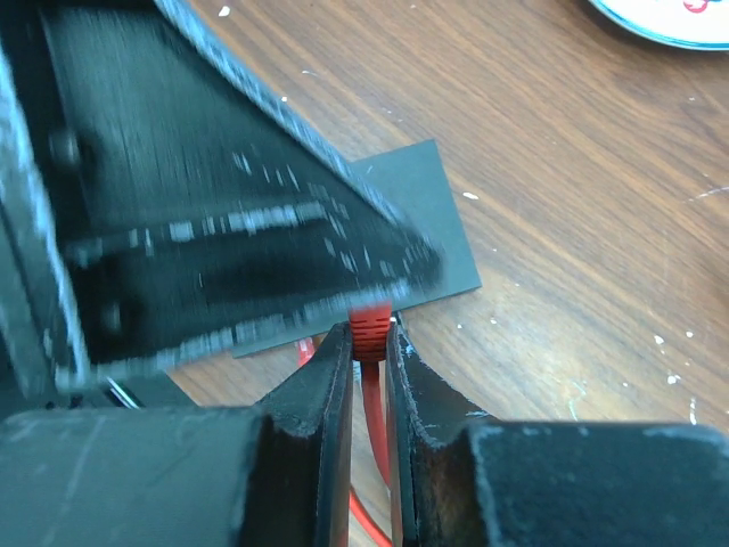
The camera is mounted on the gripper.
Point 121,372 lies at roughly 3 inches from the camera.
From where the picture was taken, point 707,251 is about 11 inches away.
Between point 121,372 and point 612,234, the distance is 12 inches.
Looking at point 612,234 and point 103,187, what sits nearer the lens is point 103,187.
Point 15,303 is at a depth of 3 inches.
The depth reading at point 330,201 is 4 inches.
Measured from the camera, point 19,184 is 3 inches away.
